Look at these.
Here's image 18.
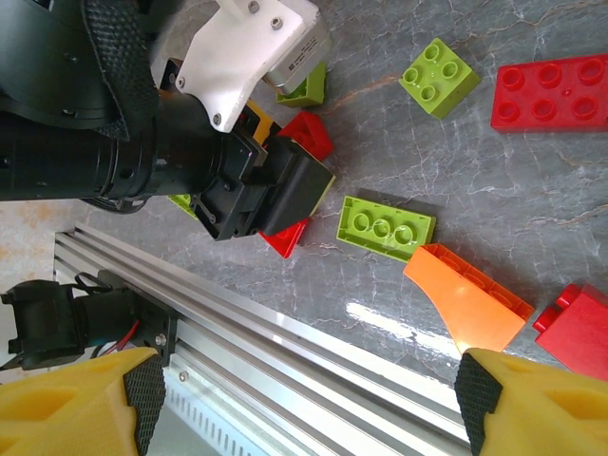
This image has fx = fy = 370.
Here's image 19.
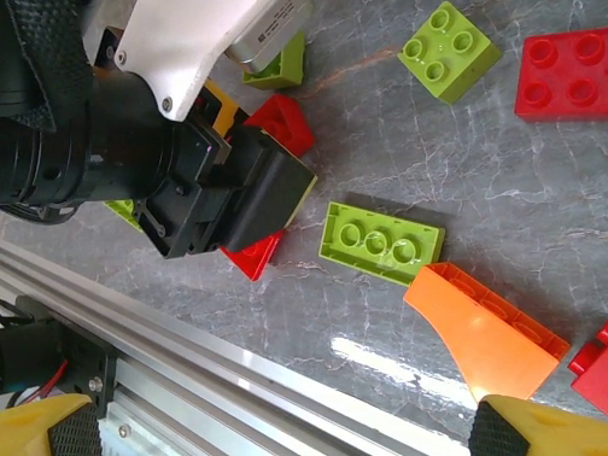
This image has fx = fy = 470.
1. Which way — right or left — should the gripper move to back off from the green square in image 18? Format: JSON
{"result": "left"}
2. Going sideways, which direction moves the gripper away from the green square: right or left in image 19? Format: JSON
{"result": "left"}
